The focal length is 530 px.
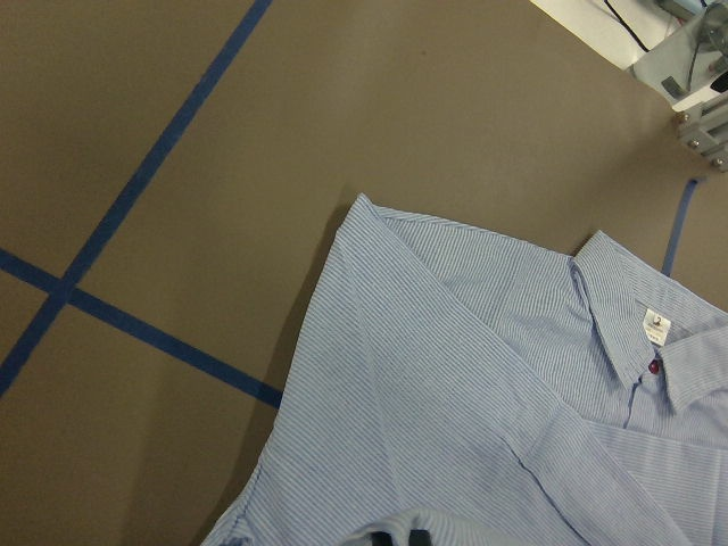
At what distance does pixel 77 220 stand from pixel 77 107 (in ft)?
0.236

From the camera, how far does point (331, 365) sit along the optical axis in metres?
0.343

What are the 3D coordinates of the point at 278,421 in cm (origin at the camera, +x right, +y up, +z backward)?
(-5.3, -8.9, -32.4)

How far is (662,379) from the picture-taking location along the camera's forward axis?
17.14 inches

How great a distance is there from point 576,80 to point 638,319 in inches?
8.59

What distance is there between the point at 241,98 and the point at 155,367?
18.7cm

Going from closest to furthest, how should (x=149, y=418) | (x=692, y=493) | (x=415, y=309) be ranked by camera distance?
(x=149, y=418) → (x=415, y=309) → (x=692, y=493)

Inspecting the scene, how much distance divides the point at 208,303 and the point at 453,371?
0.567 ft

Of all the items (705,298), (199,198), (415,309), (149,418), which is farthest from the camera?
(705,298)

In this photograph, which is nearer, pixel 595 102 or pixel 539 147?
pixel 539 147

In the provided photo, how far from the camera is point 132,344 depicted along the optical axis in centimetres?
30.7

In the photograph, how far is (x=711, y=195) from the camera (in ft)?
1.660

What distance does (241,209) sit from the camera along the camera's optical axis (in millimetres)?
345

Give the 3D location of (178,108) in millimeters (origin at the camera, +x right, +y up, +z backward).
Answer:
(-121, 109, -344)

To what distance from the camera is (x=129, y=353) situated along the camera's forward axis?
1.000 ft

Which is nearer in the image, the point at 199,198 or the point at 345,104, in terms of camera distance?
the point at 199,198

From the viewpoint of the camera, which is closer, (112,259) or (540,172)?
(112,259)

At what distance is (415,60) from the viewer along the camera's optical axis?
16.47 inches

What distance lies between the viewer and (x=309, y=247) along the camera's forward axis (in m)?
0.357

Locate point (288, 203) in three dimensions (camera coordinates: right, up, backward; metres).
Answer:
(-0.051, 0.049, -0.357)

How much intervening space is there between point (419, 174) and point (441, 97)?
7.2 centimetres

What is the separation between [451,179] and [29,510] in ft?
1.111

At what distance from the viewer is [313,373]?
0.338 metres
